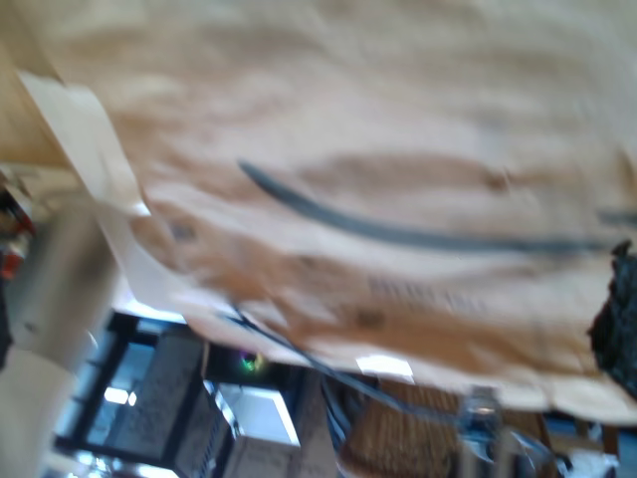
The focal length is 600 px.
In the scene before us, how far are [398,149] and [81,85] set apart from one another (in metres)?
0.187

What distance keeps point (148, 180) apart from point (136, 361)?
231.4 cm

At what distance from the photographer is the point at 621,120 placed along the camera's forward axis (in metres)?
0.309

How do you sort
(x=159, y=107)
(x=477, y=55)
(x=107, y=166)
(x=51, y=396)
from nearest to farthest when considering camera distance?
1. (x=477, y=55)
2. (x=159, y=107)
3. (x=107, y=166)
4. (x=51, y=396)

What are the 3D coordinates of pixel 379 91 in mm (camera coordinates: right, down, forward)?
(34, -80, 320)

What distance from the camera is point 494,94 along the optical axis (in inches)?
12.21

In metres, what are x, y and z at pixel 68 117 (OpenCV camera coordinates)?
(-0.155, -0.079, 0.383)

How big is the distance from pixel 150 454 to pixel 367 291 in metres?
1.376

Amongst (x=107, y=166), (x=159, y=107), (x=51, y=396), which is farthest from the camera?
(x=51, y=396)

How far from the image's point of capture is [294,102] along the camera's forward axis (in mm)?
336

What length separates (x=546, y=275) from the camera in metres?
0.415

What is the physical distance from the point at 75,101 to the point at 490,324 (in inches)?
13.04

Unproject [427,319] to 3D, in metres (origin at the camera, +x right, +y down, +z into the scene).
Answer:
(0.088, 0.060, 0.482)

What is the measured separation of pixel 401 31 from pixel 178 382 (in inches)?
91.18

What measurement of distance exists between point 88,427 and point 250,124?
7.550 feet

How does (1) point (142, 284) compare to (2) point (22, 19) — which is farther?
(1) point (142, 284)

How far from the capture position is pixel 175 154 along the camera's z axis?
1.291 feet

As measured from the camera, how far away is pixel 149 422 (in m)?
2.365

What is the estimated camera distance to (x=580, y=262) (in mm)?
397

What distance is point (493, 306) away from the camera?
45.2cm

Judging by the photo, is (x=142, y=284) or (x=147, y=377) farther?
(x=147, y=377)

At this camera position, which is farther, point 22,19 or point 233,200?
point 233,200

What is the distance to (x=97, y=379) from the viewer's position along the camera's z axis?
242.3cm
